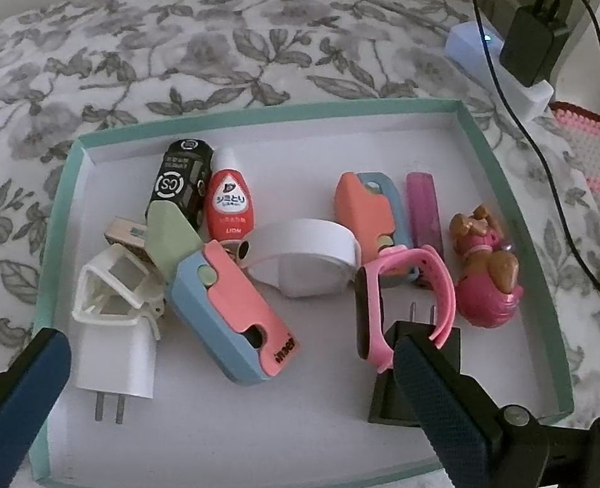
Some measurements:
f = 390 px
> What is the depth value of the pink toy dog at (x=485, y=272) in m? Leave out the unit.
0.192
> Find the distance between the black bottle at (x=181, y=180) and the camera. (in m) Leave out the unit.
0.225
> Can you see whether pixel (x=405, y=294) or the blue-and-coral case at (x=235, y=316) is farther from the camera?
pixel (x=405, y=294)
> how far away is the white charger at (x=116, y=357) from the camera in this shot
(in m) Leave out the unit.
0.175
